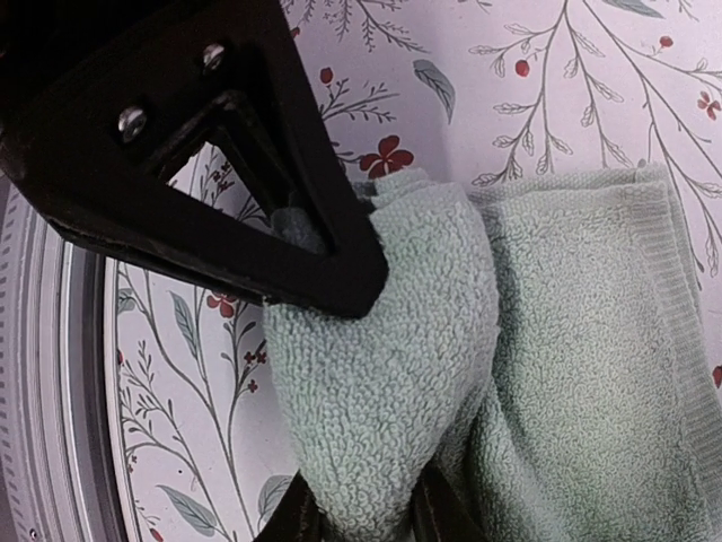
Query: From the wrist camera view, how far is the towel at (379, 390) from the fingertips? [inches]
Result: 1.3 inches.
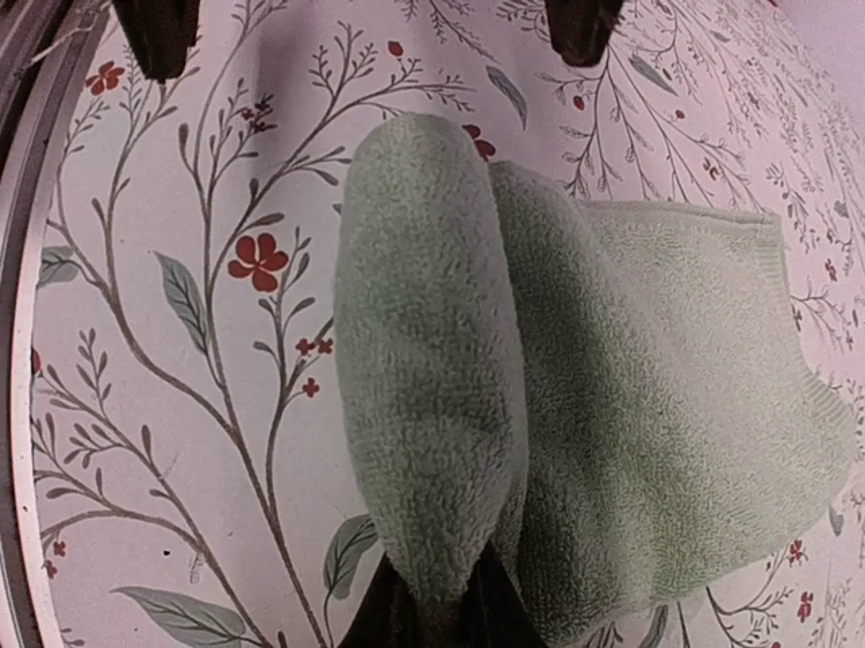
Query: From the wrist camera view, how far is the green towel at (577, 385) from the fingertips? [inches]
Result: 2.3 inches.
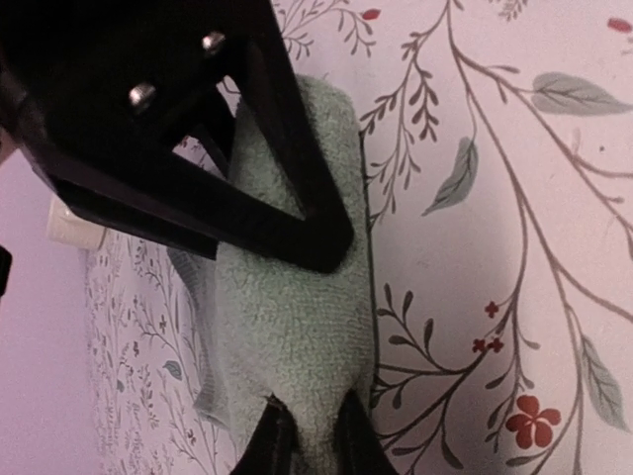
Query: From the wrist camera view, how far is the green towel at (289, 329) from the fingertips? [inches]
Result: 1.3 inches.
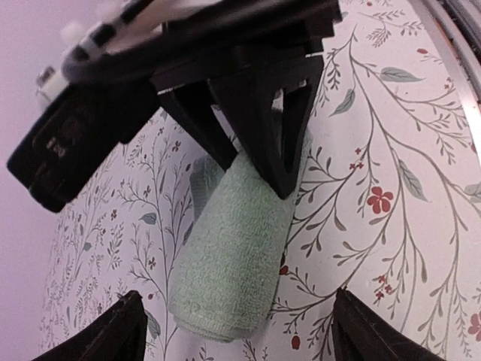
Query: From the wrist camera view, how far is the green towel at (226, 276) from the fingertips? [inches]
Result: 0.8 inches.
